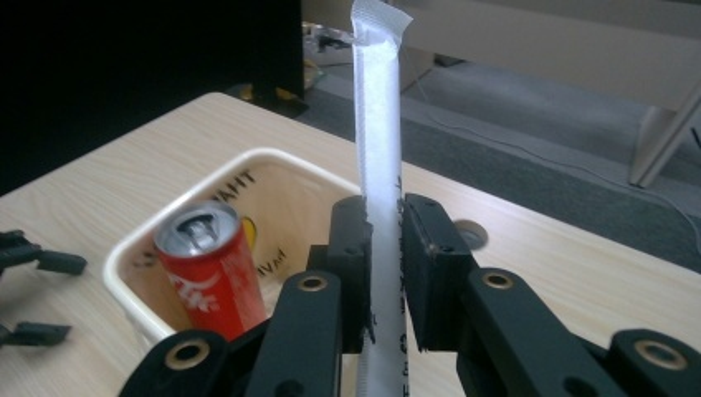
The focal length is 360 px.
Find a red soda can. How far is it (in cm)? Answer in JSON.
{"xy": [210, 277], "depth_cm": 22.9}
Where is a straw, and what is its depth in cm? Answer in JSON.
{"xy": [379, 124], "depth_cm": 10.0}
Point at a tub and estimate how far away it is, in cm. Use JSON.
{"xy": [149, 248], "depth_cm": 24.9}
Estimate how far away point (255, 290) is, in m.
0.266
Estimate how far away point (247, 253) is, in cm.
24.9
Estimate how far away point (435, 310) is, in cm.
7.4
